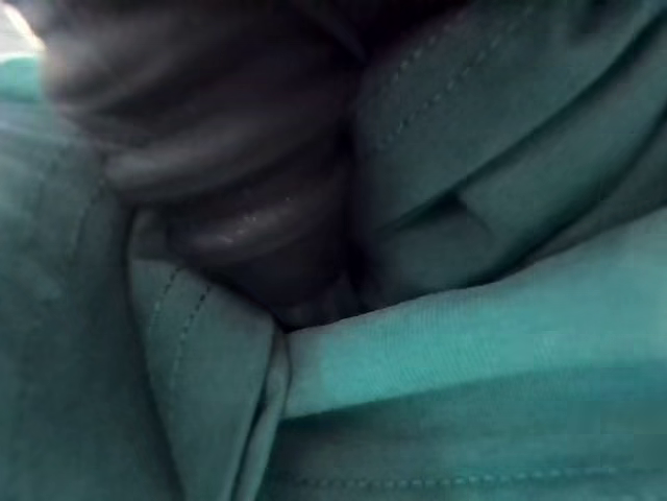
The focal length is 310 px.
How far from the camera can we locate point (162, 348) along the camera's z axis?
0.187 ft

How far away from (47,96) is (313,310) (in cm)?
5.7

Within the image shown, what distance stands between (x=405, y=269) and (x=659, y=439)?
0.052 metres

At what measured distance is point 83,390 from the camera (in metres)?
0.042

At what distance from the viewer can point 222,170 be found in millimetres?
59

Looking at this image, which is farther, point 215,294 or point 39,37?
point 215,294

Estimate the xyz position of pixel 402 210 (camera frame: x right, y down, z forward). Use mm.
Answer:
(16, -11, 65)

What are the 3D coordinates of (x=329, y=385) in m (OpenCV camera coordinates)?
(0.001, 0.022, 0.057)

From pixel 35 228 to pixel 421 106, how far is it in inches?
2.61

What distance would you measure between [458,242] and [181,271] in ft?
0.185

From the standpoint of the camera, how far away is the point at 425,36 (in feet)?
0.171

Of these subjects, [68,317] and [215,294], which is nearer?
[68,317]

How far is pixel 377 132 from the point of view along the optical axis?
6.3cm

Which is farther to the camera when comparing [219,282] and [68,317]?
[219,282]

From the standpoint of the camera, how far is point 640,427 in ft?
0.175

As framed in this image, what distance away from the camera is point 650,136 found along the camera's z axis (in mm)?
50

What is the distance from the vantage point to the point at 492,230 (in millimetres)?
63

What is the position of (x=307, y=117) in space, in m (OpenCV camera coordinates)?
(-0.003, -0.028, 0.060)

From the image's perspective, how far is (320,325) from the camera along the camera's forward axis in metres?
0.070

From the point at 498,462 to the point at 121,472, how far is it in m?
0.068

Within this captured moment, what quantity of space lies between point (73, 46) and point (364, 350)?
61mm
